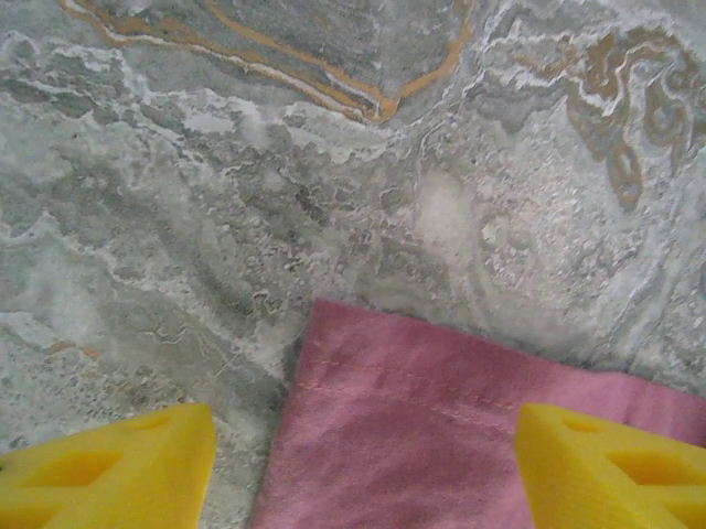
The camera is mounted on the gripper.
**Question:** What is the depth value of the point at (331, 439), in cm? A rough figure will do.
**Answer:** Roughly 11cm.

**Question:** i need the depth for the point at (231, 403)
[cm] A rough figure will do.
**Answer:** Estimated at 10cm.

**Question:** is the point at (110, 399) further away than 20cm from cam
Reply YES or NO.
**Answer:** NO

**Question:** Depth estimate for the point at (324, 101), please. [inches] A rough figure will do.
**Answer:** Approximately 4in.

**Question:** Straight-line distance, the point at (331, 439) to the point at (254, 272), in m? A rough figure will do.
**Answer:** approx 0.05m

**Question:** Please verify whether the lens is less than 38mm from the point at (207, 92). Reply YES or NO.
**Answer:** NO

